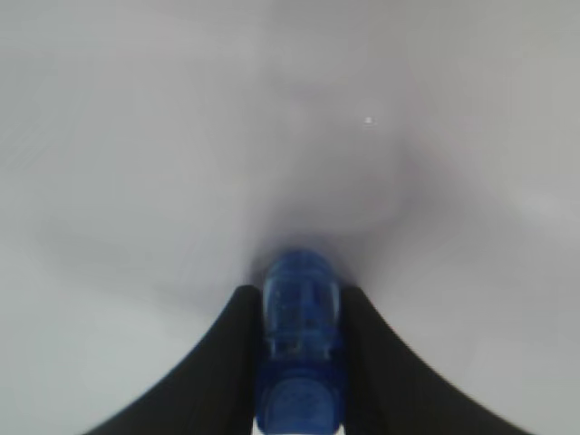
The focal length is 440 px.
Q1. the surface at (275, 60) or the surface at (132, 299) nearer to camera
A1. the surface at (275, 60)

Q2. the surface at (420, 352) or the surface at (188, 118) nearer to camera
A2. the surface at (188, 118)

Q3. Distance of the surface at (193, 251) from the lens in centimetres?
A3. approx. 11.9 cm

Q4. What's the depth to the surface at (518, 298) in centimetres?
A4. approx. 11.4 cm

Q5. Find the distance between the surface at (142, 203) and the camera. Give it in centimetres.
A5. approx. 11.3 cm

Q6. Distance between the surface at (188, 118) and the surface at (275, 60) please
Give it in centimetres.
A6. approx. 2.4 cm

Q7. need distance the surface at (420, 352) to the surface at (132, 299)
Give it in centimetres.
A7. approx. 8.3 cm

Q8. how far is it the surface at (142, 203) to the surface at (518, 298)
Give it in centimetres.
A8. approx. 9.8 cm

